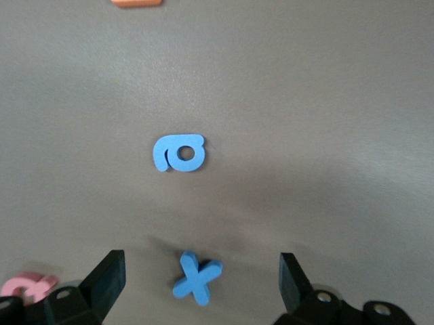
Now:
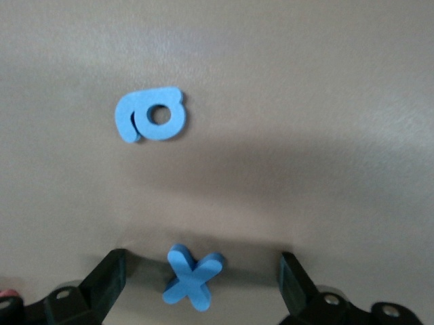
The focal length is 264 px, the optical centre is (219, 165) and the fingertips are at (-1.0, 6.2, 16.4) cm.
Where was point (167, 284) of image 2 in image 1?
[177, 282]
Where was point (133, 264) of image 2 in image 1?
[151, 264]
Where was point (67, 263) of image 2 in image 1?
[99, 258]
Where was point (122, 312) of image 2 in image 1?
[137, 301]
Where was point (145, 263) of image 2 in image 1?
[161, 263]
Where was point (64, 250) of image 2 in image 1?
[98, 248]
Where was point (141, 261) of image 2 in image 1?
[157, 262]
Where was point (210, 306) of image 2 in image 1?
[209, 302]
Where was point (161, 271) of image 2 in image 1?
[174, 271]
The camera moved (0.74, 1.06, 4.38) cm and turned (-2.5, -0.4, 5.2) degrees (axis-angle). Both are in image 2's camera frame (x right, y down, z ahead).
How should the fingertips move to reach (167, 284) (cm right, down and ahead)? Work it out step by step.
Same point in image 1: (177, 282)
Lens distortion: small
With the camera's turn undone = (177, 282) rotated by (2.5, 0.4, -5.2) degrees = (190, 272)
Shift in x = 190 - 167 = 23 px
Pixels from centre = 190 - 219 = -29 px
Depth = (focal length * move right - pixels from centre * move ahead) / shift = (264 * 0.74 - (-29) * 4.38) / 23 = (195.36 - (-127.02)) / 23 = 322.38 / 23 = 14.0 cm
Right of the camera = (x - centre x) * depth / focal length = (167 - 219) * 14.0 / 264 = -2.8 cm
Down from the camera = (y - centre y) * depth / focal length = (284 - 165) * 14.0 / 264 = 6.3 cm
Offset = (right, down, depth) - fingertips = (-2.8, 6.3, 14.0) - (-1.0, 6.2, 16.4) = (-1.8, 0.1, -2.4) cm
Is that point where the fingertips would close? yes
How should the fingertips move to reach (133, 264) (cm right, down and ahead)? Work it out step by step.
Same point in image 1: (151, 264)
Lens distortion: small
With the camera's turn undone = (151, 264) rotated by (2.5, 0.4, -5.2) degrees = (163, 256)
Shift in x = 163 - 133 = 30 px
Pixels from centre = 163 - 219 = -56 px
Depth = (focal length * move right - pixels from centre * move ahead) / shift = (264 * 0.74 - (-56) * 4.38) / 30 = (195.36 - (-245.28)) / 30 = 440.64 / 30 = 14.7 cm
Right of the camera = (x - centre x) * depth / focal length = (133 - 219) * 14.7 / 264 = -4.8 cm
Down from the camera = (y - centre y) * depth / focal length = (264 - 165) * 14.7 / 264 = 5.5 cm
Offset = (right, down, depth) - fingertips = (-4.8, 5.5, 14.7) - (-1.0, 6.2, 16.4) = (-3.8, -0.7, -1.7) cm
Is that point where the fingertips would close? maybe
